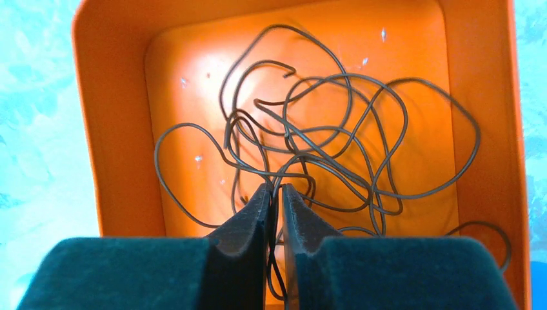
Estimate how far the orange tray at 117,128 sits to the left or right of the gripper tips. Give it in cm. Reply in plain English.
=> 8.6 centimetres left, roughly.
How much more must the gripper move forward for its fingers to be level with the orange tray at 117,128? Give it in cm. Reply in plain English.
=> The orange tray at 117,128: 2.6 centimetres.
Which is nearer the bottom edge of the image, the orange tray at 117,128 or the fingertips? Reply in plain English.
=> The fingertips are nearer the bottom of the image than the orange tray at 117,128.
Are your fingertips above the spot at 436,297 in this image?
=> Yes.
